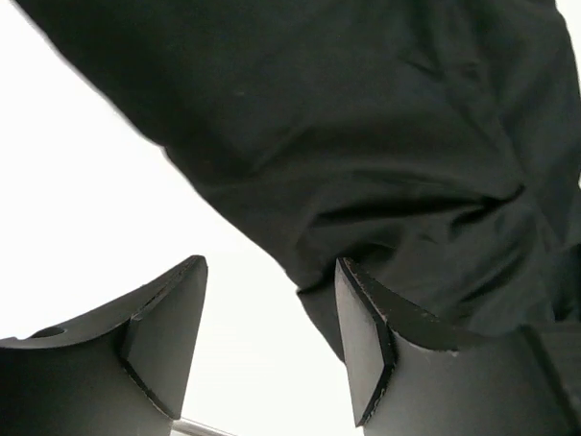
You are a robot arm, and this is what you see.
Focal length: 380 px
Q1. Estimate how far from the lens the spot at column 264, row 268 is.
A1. approx. 274 mm

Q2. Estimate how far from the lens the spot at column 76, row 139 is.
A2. approx. 195 mm

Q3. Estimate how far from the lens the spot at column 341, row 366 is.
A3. approx. 375 mm

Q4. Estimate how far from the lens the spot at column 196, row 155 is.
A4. approx. 211 mm

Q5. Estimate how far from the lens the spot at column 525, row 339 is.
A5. approx. 37 mm

